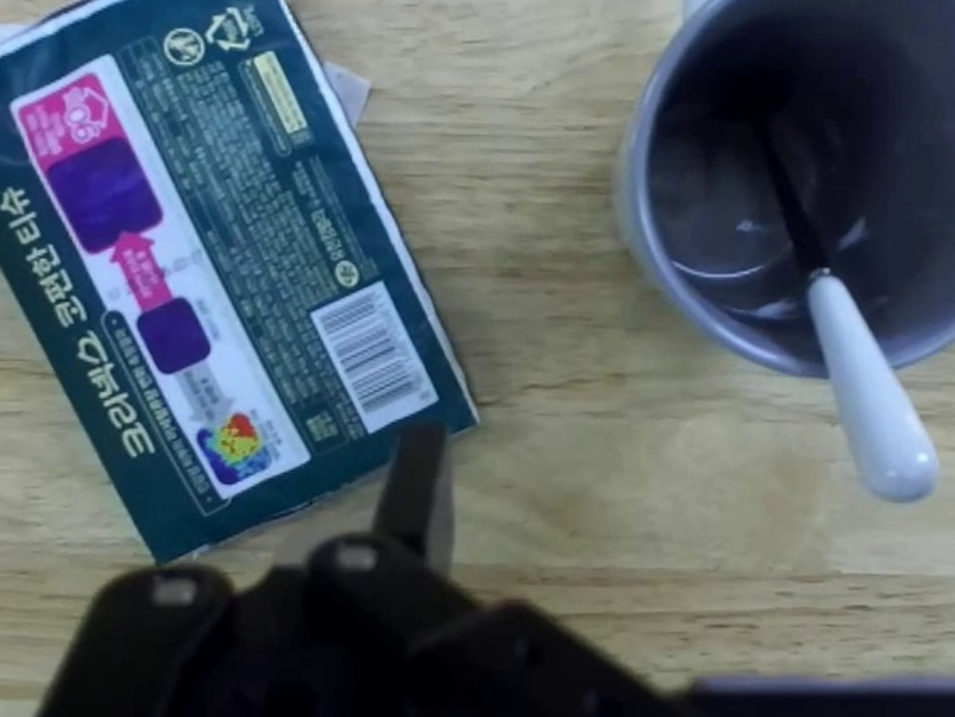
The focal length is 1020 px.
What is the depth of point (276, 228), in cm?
29.9
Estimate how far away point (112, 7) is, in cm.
29.2
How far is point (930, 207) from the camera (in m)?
0.245
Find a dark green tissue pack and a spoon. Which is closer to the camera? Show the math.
Dark green tissue pack: pixel (200, 250), depth: about 29.7 cm
Spoon: pixel (870, 389), depth: about 18.3 cm
Compare the depths: 18.3 < 29.7
Closer to the camera: spoon
